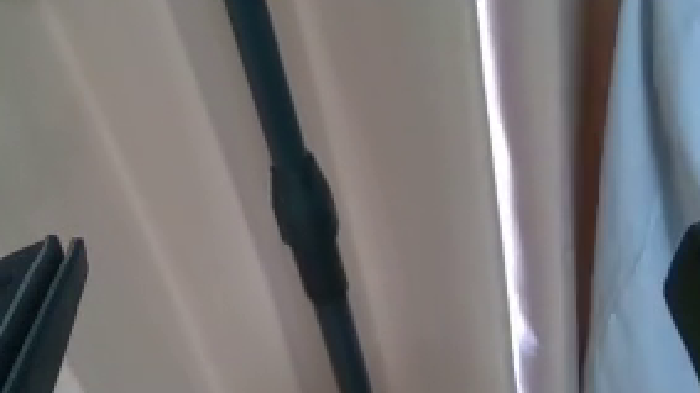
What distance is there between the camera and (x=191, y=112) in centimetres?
57.5

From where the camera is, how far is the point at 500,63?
618 mm

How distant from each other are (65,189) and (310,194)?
0.823ft

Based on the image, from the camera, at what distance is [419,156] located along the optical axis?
0.669 meters

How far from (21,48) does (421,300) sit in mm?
412

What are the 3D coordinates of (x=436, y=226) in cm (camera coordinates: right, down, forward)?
(7.3, 2.6, 70.8)

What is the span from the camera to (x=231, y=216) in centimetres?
63.2

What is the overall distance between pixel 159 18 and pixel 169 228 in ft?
0.617

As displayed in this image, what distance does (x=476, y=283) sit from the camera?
2.429 feet

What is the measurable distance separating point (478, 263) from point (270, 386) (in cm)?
23.1

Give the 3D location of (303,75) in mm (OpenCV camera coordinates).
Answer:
(-38, -93, 644)

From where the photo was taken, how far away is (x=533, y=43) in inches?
23.90

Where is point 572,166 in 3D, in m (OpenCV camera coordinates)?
(0.183, -0.023, 0.687)

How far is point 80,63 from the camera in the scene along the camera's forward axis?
1.879 feet

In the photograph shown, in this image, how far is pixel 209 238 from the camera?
2.140 feet

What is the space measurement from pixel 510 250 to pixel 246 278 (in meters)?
0.237

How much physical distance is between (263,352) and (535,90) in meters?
0.328

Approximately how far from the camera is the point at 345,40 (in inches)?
24.66
